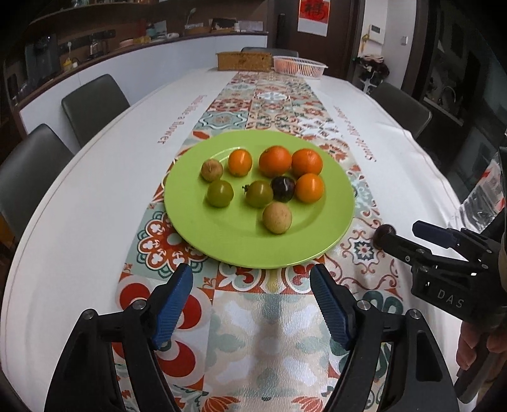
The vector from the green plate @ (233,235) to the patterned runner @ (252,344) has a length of 9.7 cm.
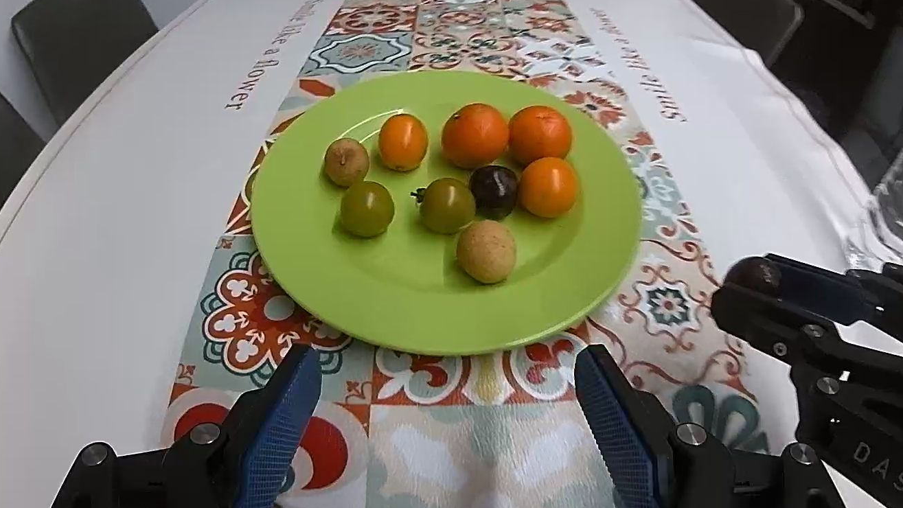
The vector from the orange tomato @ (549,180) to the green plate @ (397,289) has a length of 9.4 cm.
